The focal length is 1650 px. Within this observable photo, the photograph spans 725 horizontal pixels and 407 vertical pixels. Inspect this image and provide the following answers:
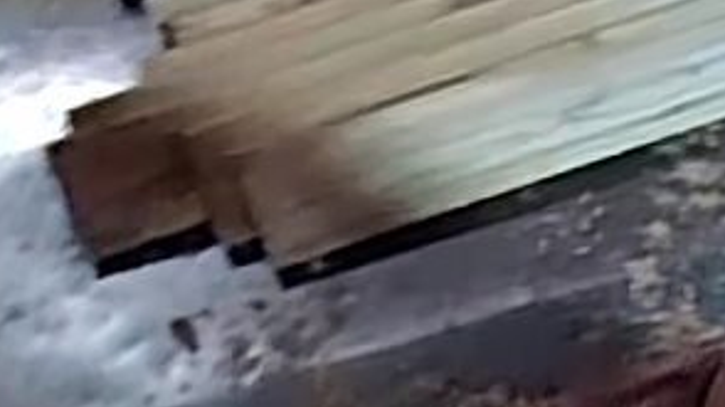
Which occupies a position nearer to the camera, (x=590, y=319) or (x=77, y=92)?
(x=590, y=319)

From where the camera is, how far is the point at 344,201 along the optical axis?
0.890 metres

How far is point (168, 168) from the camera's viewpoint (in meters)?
0.903

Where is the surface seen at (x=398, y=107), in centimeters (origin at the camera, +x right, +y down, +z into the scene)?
(1.9, -5.2, 89.7)

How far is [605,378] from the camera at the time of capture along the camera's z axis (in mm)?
837

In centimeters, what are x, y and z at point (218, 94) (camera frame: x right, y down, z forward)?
(-7.7, -5.8, 90.8)

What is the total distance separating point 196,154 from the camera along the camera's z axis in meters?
0.896

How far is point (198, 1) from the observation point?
0.951 m

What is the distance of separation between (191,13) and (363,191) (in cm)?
14.9

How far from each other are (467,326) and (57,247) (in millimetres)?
241

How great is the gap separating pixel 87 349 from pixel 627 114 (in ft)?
1.031

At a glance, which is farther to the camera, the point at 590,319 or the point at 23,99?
the point at 23,99

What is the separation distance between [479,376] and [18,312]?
0.256 m

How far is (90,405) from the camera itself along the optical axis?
0.869 m

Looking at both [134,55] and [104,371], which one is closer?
[104,371]

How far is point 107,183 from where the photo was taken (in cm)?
91.9

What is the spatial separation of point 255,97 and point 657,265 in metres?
0.233

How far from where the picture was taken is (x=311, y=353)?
2.846 feet

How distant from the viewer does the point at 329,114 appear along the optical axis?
894 millimetres

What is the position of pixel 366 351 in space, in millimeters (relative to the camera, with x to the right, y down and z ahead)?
(2, 77, 862)

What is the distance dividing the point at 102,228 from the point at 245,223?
0.086 metres
